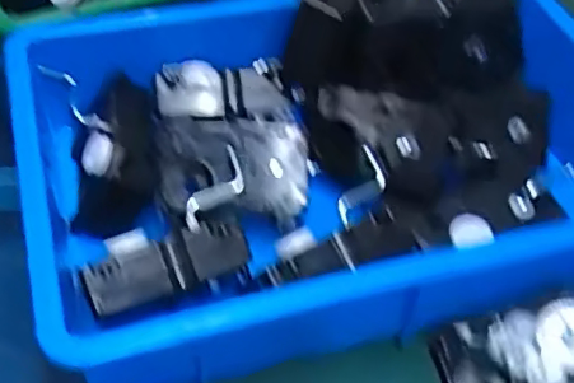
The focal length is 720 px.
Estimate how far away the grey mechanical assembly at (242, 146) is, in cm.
49.9
